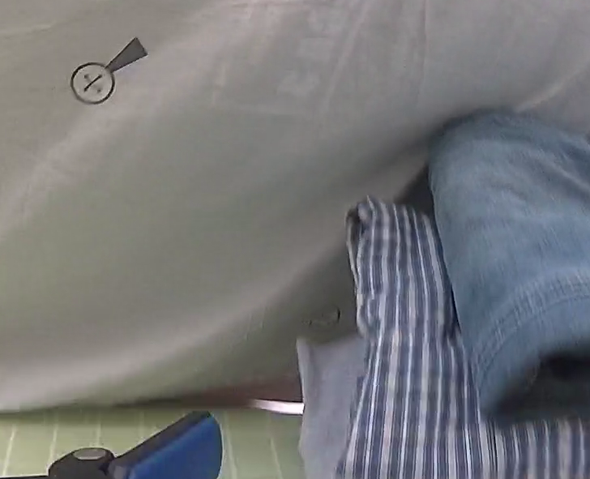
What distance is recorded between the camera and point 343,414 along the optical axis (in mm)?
350

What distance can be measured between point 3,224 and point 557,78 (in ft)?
1.438

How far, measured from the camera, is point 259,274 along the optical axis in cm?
47.8

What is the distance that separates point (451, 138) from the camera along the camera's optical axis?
1.239 feet

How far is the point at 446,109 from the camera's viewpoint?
1.402 ft

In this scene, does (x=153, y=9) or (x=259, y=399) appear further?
(x=259, y=399)

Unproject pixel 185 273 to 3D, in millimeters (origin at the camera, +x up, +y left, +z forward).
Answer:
(-26, 86, 472)

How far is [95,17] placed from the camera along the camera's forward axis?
1.212 feet

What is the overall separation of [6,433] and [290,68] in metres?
0.334

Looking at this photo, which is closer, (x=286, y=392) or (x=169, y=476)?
(x=169, y=476)

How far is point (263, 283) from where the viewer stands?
1.574 feet

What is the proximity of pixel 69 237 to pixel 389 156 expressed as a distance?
0.252 metres

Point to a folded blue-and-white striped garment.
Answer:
[422,415]

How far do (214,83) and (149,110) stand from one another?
4.9 cm

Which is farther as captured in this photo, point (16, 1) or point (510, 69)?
point (510, 69)

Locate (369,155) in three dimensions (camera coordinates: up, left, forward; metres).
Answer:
(0.062, -0.053, 0.439)

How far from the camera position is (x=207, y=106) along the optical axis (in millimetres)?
411

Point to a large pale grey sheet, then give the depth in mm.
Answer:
(179,10), 376 mm

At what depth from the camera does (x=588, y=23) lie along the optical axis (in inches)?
15.80
